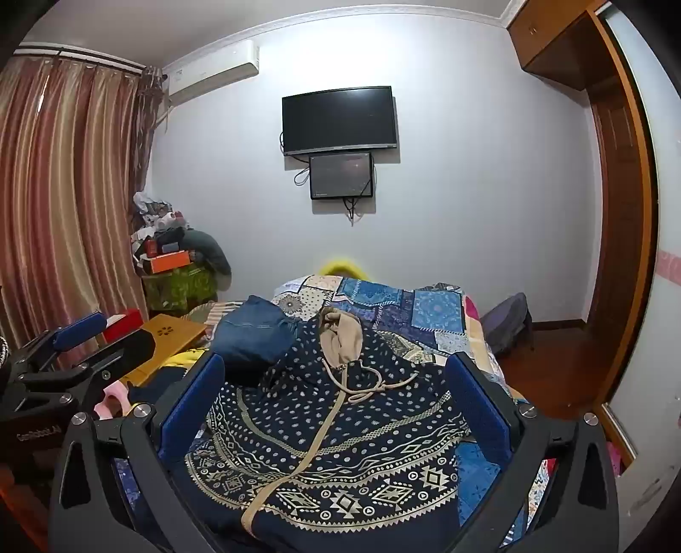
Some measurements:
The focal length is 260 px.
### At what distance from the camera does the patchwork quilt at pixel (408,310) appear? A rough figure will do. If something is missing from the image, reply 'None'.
0.92 m

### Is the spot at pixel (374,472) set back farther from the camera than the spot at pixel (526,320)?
no

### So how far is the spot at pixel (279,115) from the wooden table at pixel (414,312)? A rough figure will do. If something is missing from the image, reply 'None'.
None

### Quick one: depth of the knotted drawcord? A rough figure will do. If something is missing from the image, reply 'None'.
0.46 m

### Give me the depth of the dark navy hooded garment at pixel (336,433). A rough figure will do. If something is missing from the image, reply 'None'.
0.36 m

